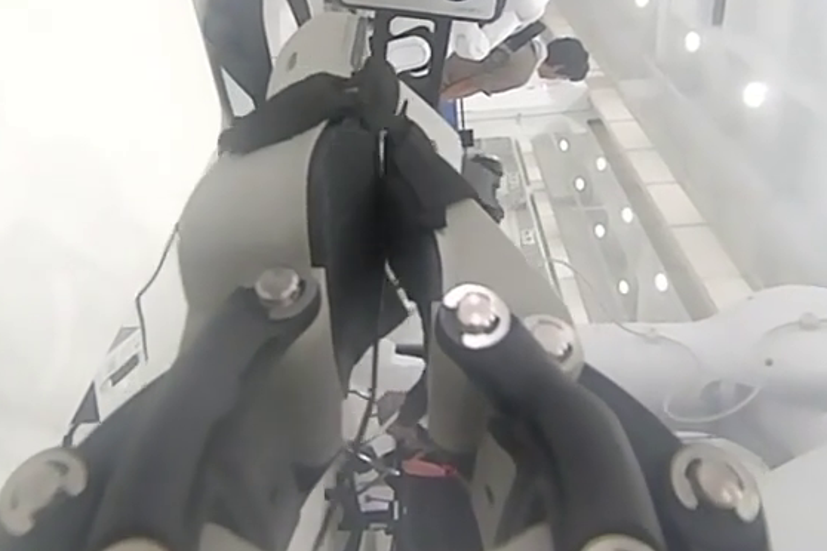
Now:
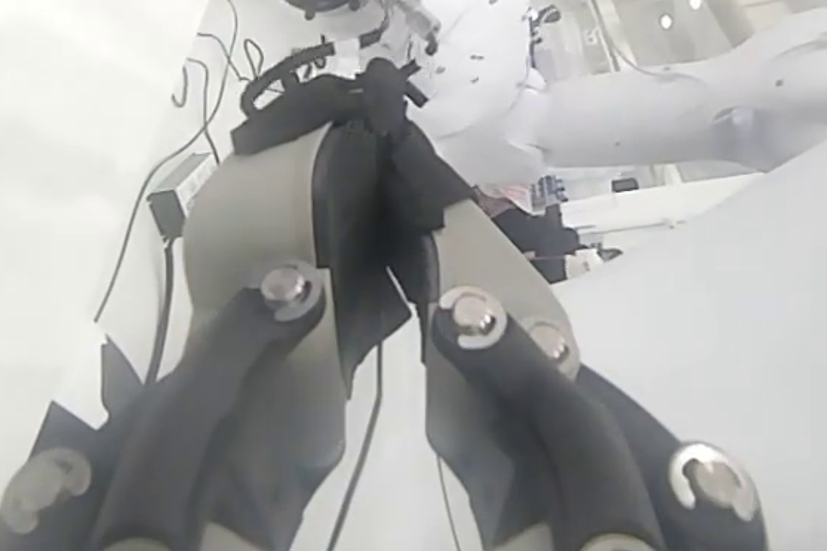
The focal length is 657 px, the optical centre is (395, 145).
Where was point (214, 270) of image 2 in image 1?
on the gripper
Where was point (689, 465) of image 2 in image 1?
on the gripper
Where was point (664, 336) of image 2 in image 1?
out of view
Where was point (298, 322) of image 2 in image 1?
on the gripper
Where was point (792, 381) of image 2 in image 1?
out of view
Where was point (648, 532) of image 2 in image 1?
on the gripper
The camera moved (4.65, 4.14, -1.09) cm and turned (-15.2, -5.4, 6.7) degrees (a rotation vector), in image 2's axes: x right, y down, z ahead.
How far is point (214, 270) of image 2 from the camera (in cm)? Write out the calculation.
Match in image 1: it moves with the camera, so can't triangulate
Depth by eye ≈ 10.3 cm
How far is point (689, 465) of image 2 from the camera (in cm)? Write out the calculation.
Match in image 1: it moves with the camera, so can't triangulate
Depth by eye ≈ 7.4 cm
